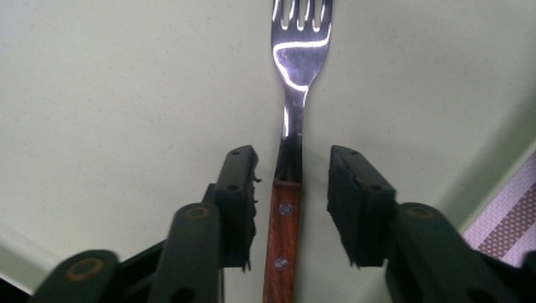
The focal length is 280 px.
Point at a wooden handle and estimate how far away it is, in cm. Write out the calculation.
Position in the image: (282, 250)
Endpoints: (268, 241), (297, 244)
Size in pixels = √((297 - 268)² + (244 - 241)²) = 29 px
Actual size ≈ 1.4 cm
Depth = focal length · actual size / size in pixels = 280 · 1.4 / 29 = 13.5 cm
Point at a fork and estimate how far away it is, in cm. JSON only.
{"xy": [300, 41], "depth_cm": 11.7}
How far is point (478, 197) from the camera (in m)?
0.110
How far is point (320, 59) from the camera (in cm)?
11.7
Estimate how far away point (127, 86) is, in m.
0.130
